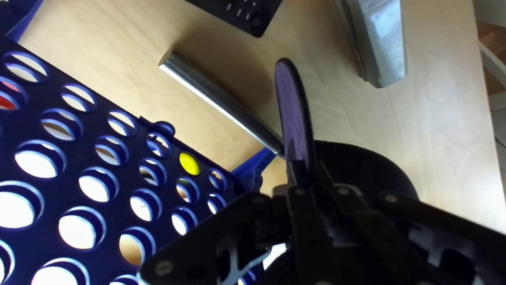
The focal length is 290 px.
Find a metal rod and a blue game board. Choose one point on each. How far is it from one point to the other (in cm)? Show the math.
Metal rod: at (221, 101), depth ≈ 28.2 cm
Blue game board: at (99, 178), depth ≈ 19.2 cm
Offset across the image ≈ 9.6 cm
Depth offset = 28.2 - 19.2 = 9.0 cm
Straight-line distance = sqrt(offset across the image^2 + depth offset^2) = sqrt(9.6^2 + 9.0^2) = 13.2 cm
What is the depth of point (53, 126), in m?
0.195
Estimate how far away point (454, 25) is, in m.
0.269
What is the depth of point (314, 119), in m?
0.327
